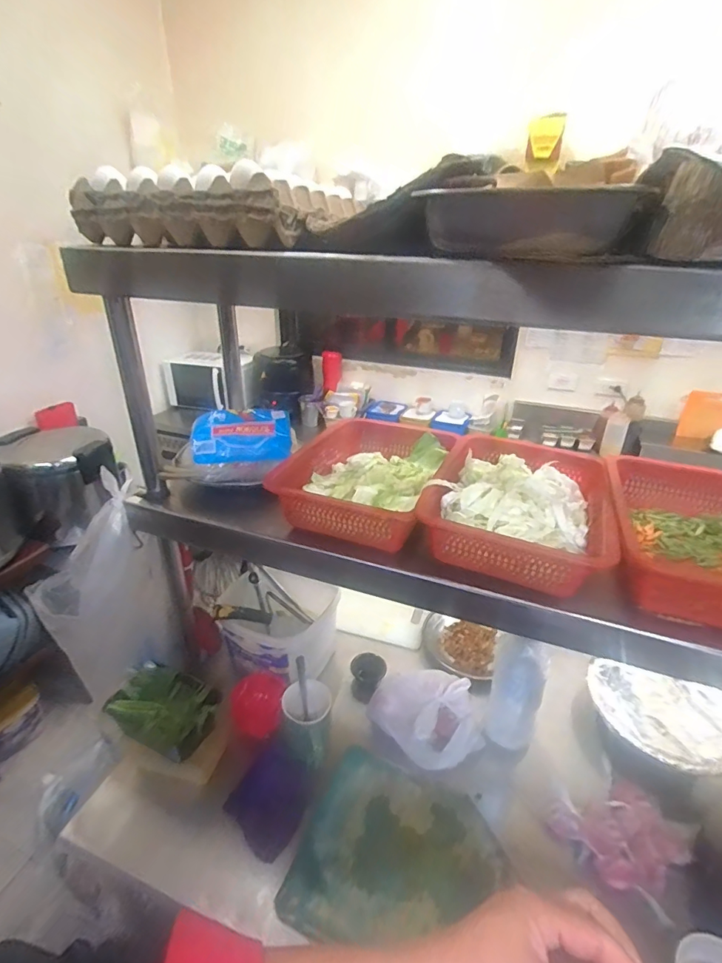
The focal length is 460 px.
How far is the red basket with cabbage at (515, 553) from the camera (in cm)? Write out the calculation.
Opposite edges: (416, 516), (615, 516)
Actual size: about 27.1 cm
Apparent size = 615 - 416 = 199 px
Distance = focal length * actual size / apparent size = 460 * 27.1 / 199 = 62.6 cm
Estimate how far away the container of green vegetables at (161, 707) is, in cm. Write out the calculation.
Opposite edges: (118, 689), (207, 737)
Actual size: about 17.6 cm
Apparent size = sqrt((207 - 118)^2 + (737 - 689)^2) = 101 px
Distance = focal length * actual size / apparent size = 460 * 17.6 / 101 = 80.2 cm
